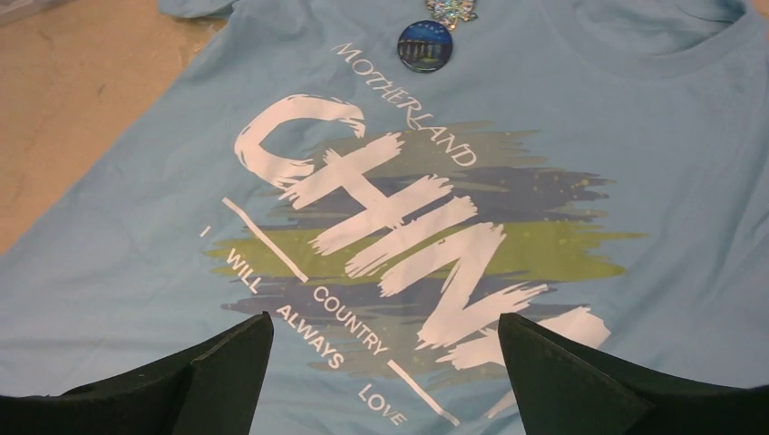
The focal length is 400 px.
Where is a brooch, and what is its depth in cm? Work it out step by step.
Location: (425, 44)
Edge pixels: (397, 46), (452, 46)
Apparent span = 452 - 397 = 55 px
Physical span ≈ 4.4 cm
Distance from the camera = focal length * physical span / apparent span = 400 * 4.4 / 55 = 32.0 cm
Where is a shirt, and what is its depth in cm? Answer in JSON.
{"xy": [127, 263], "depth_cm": 32.4}
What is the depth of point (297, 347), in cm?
31.1
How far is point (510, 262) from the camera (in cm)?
30.6
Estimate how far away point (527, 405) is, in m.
0.12
